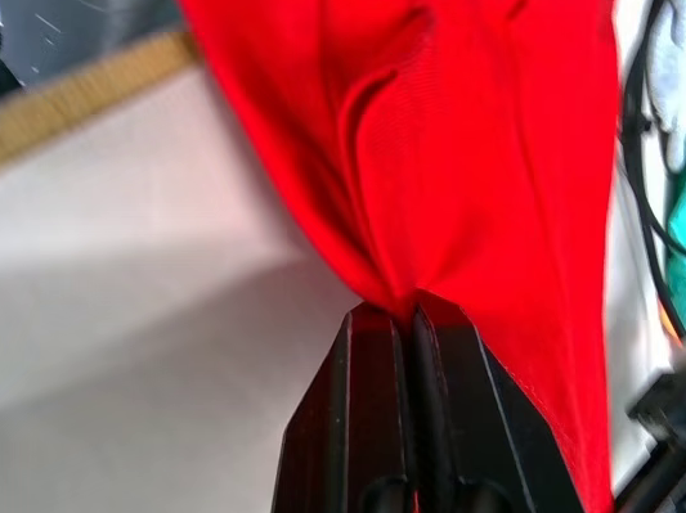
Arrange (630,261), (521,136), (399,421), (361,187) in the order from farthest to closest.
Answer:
(630,261) → (521,136) → (361,187) → (399,421)

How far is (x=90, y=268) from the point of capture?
85mm

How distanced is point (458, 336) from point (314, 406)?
0.023 m

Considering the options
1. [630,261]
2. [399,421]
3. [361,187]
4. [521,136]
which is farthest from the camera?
[630,261]

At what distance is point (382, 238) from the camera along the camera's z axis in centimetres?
8.5

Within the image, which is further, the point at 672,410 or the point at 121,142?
the point at 672,410

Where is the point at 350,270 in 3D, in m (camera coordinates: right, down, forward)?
(0.002, 0.002, 0.087)

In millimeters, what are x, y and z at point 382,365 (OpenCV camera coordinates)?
(6, 15, 70)

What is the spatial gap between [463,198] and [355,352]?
6.0cm

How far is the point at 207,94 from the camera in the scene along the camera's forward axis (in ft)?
0.302

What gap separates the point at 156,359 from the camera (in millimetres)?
92

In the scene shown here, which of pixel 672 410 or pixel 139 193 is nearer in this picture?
pixel 139 193

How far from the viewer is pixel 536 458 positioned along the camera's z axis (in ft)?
0.193

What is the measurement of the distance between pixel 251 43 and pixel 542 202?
0.335 ft

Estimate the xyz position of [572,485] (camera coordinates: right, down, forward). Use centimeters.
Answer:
(2.7, 2.7, 5.8)

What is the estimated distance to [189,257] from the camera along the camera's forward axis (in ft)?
0.300

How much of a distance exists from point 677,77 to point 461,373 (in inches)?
13.88

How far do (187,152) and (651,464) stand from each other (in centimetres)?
20.8

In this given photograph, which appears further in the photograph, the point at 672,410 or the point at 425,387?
the point at 672,410

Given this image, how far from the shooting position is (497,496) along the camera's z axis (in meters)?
0.056

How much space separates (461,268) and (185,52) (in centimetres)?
7.1

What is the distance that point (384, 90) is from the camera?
9.1cm

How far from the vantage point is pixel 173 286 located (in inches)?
3.66
